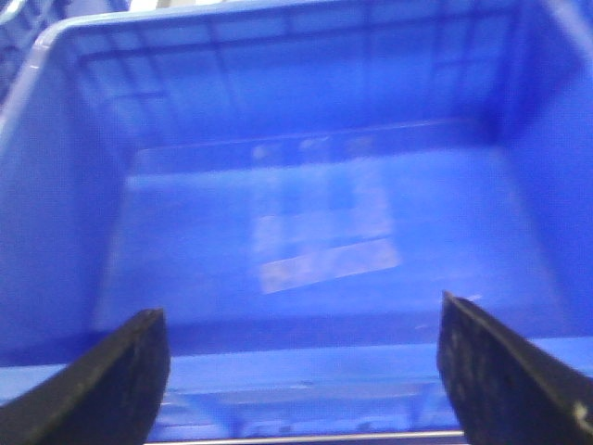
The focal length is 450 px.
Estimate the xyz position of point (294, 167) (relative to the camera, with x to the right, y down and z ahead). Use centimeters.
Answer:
(-0.6, -4.7, 46.4)

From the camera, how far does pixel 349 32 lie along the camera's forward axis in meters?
0.391

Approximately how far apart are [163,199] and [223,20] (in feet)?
0.602

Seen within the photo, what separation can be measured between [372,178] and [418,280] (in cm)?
11.5

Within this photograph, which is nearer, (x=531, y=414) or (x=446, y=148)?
(x=531, y=414)

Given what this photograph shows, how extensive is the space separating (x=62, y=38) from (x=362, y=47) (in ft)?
0.837

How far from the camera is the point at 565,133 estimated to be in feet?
1.083

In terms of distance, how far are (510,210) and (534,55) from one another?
5.12 inches

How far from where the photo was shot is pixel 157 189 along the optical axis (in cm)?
47.0

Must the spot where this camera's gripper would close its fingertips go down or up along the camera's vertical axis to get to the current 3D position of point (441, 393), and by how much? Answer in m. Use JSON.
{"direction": "down", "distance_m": 0.064}

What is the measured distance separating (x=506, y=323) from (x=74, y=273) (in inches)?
13.49

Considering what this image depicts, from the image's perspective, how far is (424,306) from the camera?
0.365m

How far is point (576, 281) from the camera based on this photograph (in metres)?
0.332

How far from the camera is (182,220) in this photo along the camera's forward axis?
1.461 ft

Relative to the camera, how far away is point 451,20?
38.4 cm

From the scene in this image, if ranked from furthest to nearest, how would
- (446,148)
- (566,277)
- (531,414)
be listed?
(446,148) → (566,277) → (531,414)

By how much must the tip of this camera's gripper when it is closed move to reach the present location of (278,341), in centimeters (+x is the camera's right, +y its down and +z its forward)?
(-1.8, 7.2, 24.9)

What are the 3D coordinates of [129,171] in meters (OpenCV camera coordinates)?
(-0.181, -0.044, 0.484)

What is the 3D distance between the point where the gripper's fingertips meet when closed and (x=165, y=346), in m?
0.036

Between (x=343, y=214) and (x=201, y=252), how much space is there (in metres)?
0.137

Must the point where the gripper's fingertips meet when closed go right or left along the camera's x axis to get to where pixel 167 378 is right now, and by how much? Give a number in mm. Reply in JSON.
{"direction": "left", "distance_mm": 35}

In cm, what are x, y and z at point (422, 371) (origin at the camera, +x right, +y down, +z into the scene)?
(5.2, 6.8, 19.5)

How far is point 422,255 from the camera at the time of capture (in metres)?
0.390

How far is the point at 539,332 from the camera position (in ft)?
1.115

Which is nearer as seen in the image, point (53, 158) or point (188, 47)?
point (53, 158)

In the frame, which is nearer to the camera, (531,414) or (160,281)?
(531,414)

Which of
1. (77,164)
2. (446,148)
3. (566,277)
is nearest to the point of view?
(566,277)
